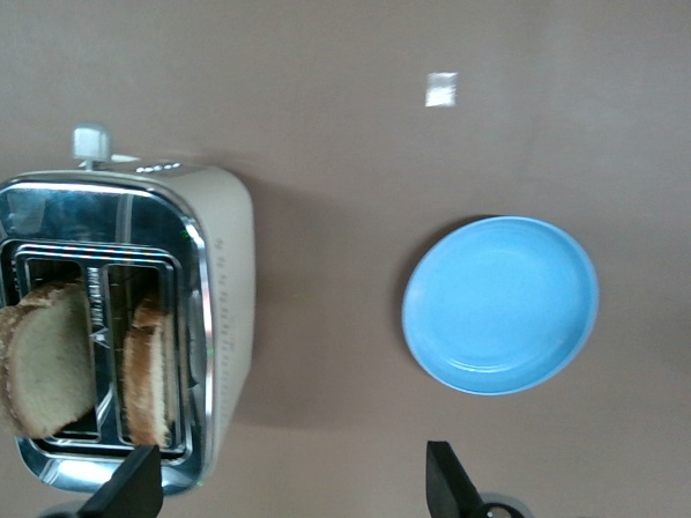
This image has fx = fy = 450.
Left or right: which direction should I push the blue plate @ (x=502, y=295) to widen its gap from the photo's centre line?
Right.

From the wrist camera's view, on which side of the gripper, right or left, could another object sit while sharing the toaster's side?
Left.

A gripper heading camera-left to come level with the toaster halts here. Which error is this, overshot or stopped short?
Stopped short.

